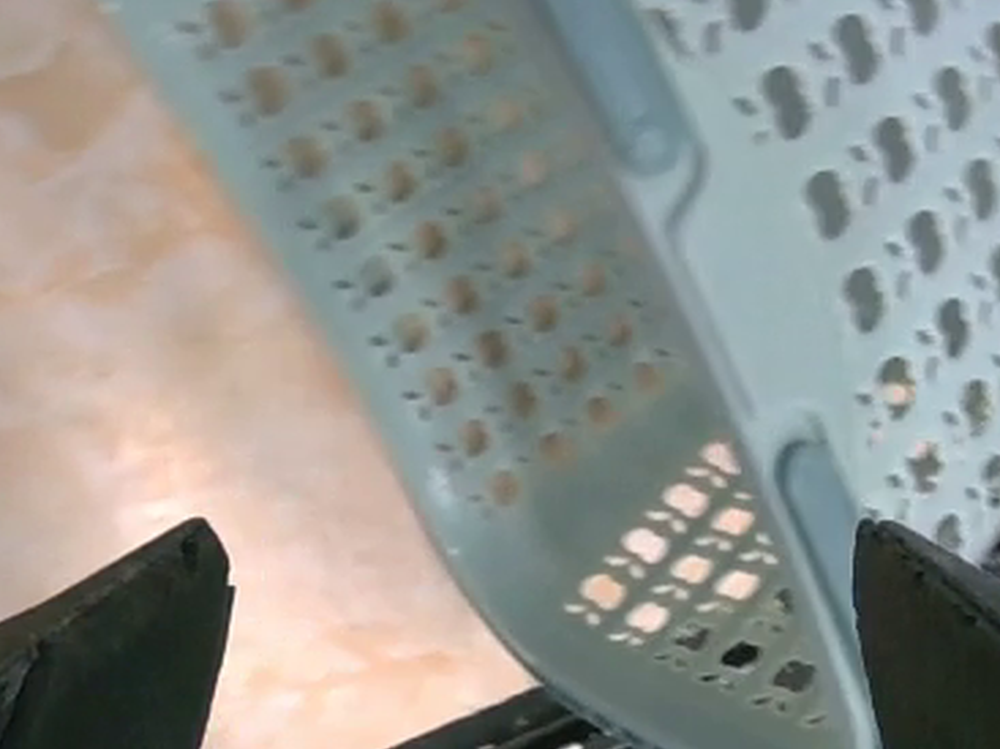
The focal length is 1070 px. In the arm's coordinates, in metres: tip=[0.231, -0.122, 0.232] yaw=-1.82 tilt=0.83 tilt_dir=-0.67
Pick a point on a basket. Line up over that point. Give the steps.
Basket: pixel (688, 251)
Spot straight below the gripper: (279, 390)
Offset right in the picture ≈ 0.034 m
Offset up in the picture ≈ 0.042 m
Picture right, in the arm's axes = (cos(yaw), sin(yaw)) = (cos(-1.82), sin(-1.82)) = (-0.247, -0.969)
Picture up, in the arm's axes = (-sin(yaw), cos(yaw)) = (0.969, -0.247)
Move = offset right · picture right + offset up · picture up = 0.034 · (-0.247, -0.969) + 0.042 · (0.969, -0.247) = (0.032, -0.043) m
Target = tip + move = (0.231, -0.122) + (0.032, -0.043) = (0.263, -0.165) m
Distance to move = √(0.032² + (-0.043)²) = 0.054 m
Already lined up (within 0.02 m)? 0.054 ≥ 0.02, so no
